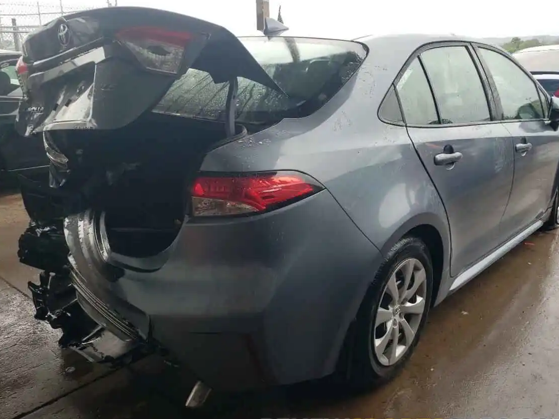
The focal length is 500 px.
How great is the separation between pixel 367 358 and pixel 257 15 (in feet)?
19.7

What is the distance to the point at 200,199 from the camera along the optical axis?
1653mm

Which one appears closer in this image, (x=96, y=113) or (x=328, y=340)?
(x=96, y=113)

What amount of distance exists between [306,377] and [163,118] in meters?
1.24

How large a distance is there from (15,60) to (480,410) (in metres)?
5.36

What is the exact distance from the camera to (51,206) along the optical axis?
7.62 feet

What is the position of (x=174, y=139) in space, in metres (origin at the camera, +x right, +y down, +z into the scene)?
(-0.47, -0.31, 2.23)

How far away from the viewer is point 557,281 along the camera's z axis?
336 centimetres

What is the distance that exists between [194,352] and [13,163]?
4.47 meters

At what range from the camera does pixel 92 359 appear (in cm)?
201

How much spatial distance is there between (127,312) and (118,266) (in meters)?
0.18

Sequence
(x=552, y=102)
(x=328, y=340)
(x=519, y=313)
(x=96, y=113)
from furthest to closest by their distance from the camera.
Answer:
(x=552, y=102), (x=519, y=313), (x=328, y=340), (x=96, y=113)

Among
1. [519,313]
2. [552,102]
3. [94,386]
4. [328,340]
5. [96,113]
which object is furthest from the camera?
[552,102]

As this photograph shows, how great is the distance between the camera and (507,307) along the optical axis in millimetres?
3025

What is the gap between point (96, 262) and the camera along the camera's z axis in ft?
6.35

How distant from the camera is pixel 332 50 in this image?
220cm

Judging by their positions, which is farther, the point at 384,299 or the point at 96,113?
the point at 384,299

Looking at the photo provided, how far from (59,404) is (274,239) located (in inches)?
53.1

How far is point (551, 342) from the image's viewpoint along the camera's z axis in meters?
2.65

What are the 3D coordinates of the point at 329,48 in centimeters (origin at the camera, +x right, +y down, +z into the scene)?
(22, -70, 222)

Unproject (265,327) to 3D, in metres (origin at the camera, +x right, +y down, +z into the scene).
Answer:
(-0.04, 0.39, 1.66)

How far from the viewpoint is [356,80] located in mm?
2032

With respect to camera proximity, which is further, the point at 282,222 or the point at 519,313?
the point at 519,313
